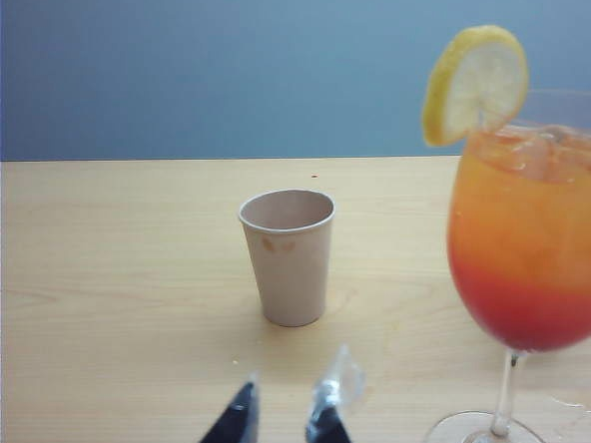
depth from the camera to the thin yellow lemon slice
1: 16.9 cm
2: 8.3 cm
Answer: 1: 16.9 cm
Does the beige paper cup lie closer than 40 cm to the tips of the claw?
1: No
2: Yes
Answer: 2: Yes
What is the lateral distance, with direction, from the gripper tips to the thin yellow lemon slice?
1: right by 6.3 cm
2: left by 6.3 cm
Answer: 1: right by 6.3 cm
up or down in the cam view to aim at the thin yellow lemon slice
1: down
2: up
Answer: 2: up
